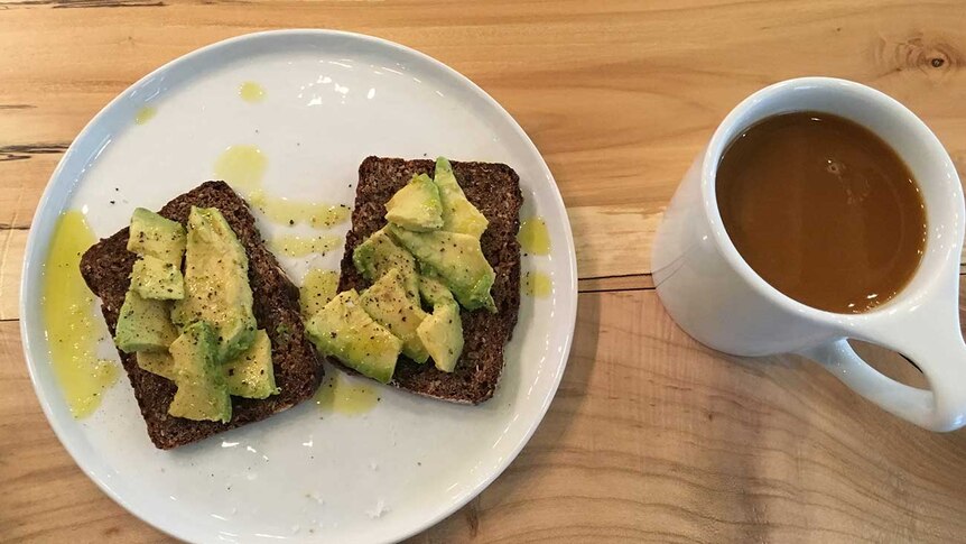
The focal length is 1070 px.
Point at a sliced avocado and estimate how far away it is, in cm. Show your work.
Pixel: (216, 283)
Edges: (203, 208), (230, 358)
Size in the image = √((230 − 203)² + (358 − 208)²) = 152 px
True size ≈ 5.7 cm
Depth = focal length × true size ÷ size in the image = 1070 × 5.7 ÷ 152 = 40.1 cm
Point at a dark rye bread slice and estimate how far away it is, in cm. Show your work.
Pixel: (267, 314)
Edges: (161, 209), (265, 417)
Size in the image = √((265 − 161)² + (417 − 209)²) = 233 px
True size ≈ 8.9 cm
Depth = focal length × true size ÷ size in the image = 1070 × 8.9 ÷ 233 = 40.9 cm
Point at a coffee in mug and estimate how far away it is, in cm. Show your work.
Pixel: (821, 210)
Edges: (734, 140), (909, 279)
Size in the image = √((909 − 734)² + (279 − 140)²) = 223 px
True size ≈ 7.7 cm
Depth = focal length × true size ÷ size in the image = 1070 × 7.7 ÷ 223 = 36.9 cm
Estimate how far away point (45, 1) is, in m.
0.452
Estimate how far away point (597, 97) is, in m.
0.457
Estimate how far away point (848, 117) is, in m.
0.375
